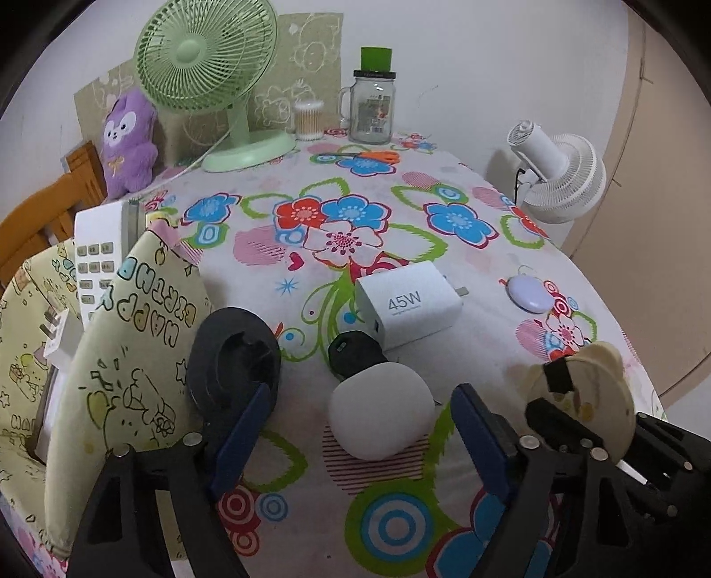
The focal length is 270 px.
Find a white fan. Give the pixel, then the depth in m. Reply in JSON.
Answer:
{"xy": [560, 178], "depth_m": 0.476}

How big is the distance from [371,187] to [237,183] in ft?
0.596

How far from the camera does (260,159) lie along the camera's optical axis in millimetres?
357

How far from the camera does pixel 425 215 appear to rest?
26.6 centimetres

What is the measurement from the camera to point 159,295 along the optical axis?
96 mm

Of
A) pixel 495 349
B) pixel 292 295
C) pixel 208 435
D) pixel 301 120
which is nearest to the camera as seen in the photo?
pixel 208 435

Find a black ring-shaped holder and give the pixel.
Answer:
[233, 356]

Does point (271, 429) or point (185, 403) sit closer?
point (185, 403)

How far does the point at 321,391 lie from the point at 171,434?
0.087 metres

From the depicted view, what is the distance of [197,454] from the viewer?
0.205 ft

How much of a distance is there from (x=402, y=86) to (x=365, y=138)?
0.213 metres

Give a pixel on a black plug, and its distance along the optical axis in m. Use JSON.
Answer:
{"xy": [356, 354], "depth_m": 0.161}

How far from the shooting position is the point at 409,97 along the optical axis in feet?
1.532

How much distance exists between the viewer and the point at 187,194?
12.09 inches

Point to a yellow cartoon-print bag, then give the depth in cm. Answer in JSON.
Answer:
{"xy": [128, 356], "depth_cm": 7.3}

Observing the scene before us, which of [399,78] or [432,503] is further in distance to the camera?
[399,78]

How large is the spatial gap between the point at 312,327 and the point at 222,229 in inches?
6.30

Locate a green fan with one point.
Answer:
[208,58]

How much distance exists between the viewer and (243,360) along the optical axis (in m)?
0.126

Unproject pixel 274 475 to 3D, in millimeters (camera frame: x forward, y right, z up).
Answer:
(120, -44, -86)

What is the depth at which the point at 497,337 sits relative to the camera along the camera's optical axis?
0.577 feet

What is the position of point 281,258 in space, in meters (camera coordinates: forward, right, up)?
(0.219, -0.063, 0.044)
